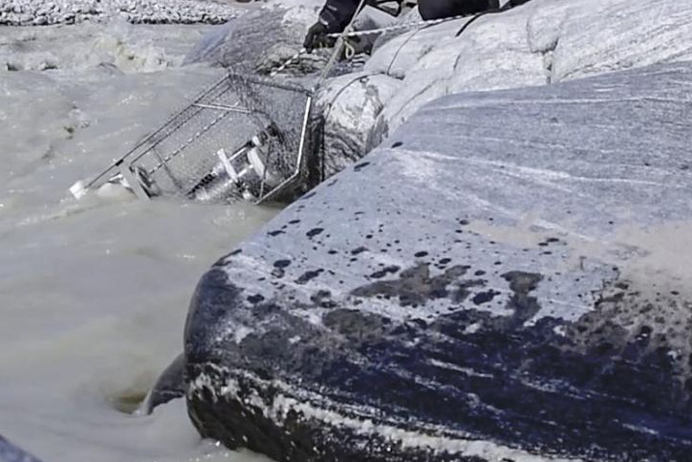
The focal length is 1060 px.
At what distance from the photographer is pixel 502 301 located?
2.13 metres

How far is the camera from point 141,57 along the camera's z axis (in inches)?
308

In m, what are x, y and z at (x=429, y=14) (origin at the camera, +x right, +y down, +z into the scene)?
(0.45, -1.17, 5.80)

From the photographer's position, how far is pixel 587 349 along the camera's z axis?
200 cm

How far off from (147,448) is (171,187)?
2432 mm

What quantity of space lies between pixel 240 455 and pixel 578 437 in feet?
2.24

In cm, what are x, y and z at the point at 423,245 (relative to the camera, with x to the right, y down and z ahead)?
(16, 3, 235)

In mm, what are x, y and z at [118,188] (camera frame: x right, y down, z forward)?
(-969, -178, 4463)

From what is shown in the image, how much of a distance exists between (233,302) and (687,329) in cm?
89

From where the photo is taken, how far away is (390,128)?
13.8 feet

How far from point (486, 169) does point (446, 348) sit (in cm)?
72

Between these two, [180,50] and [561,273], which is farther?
[180,50]

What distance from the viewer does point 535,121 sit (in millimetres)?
2889

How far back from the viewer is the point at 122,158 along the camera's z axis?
180 inches

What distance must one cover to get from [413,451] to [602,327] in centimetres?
43

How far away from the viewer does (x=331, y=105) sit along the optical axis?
181 inches

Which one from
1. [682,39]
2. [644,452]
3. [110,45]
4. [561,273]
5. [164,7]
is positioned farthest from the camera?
[164,7]

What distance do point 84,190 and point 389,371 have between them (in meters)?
2.75

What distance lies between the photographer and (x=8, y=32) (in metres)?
9.22

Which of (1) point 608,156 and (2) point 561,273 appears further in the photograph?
(1) point 608,156

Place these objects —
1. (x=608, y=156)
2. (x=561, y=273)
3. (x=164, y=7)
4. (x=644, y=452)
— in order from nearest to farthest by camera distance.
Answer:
(x=644, y=452) < (x=561, y=273) < (x=608, y=156) < (x=164, y=7)

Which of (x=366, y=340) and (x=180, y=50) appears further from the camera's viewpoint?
(x=180, y=50)

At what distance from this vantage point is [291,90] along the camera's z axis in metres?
4.53
